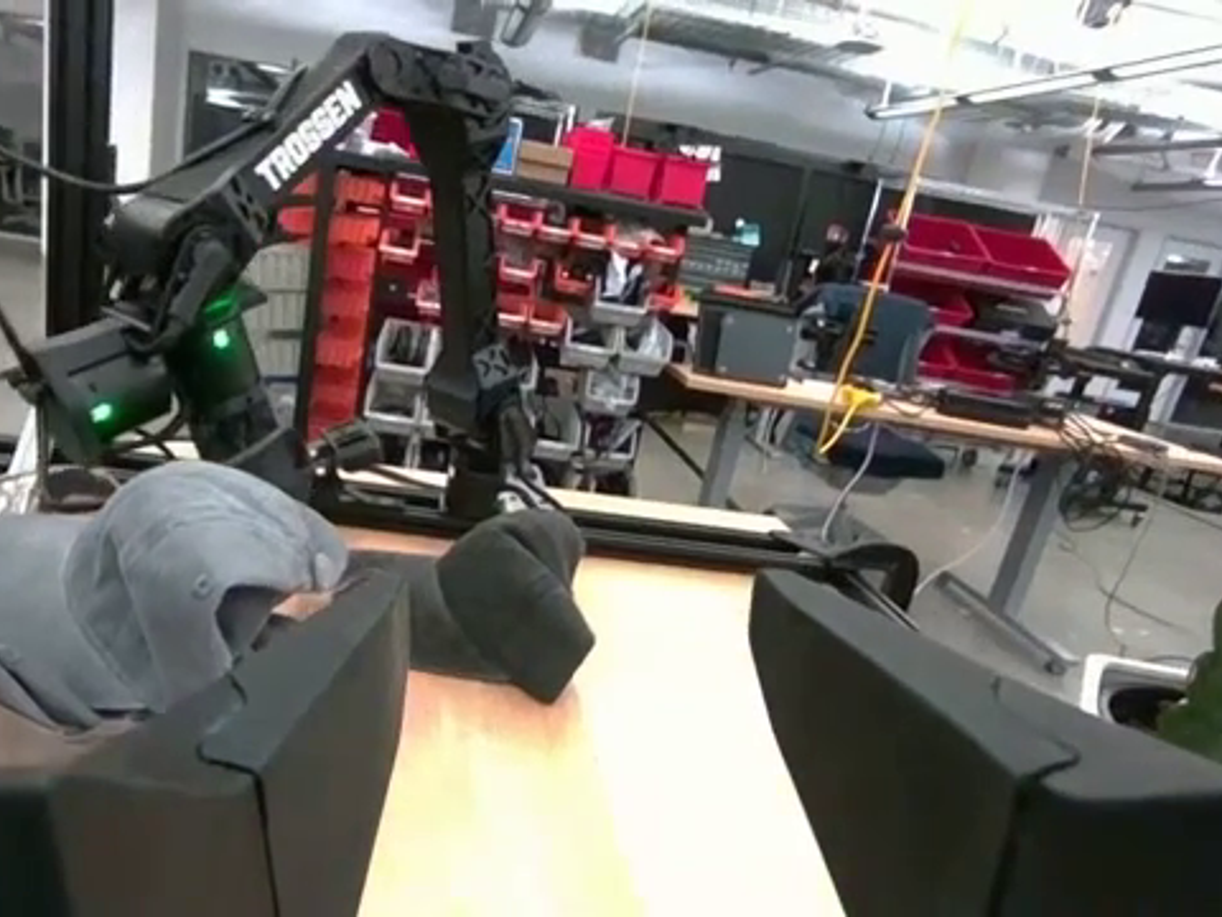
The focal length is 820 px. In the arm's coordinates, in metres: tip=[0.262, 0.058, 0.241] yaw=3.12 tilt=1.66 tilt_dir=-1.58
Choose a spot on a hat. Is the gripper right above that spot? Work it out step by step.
Hat: at (87, 615)
Where the gripper would land: below the picture
Gap right in the picture: about -0.171 m
Gap up in the picture: about 0.214 m
Picture right, in the arm's axes = (cos(yaw), sin(yaw)) = (cos(3.12), sin(3.12)) = (-1.000, 0.022)
Picture up, in the arm's axes = (-sin(yaw), cos(yaw)) = (-0.022, -1.000)
Move = gap right * picture right + gap up * picture up = -0.171 * (-1.000, 0.022) + 0.214 * (-0.022, -1.000) = (0.166, -0.218) m
Target = tip + move = (0.262, 0.058) + (0.166, -0.218) = (0.428, -0.160) m
Distance to move = sqrt(0.166^2 + (-0.218)^2) = 0.274 m
Lined up (within 0.02 m)? 0.274 >= 0.02, so no
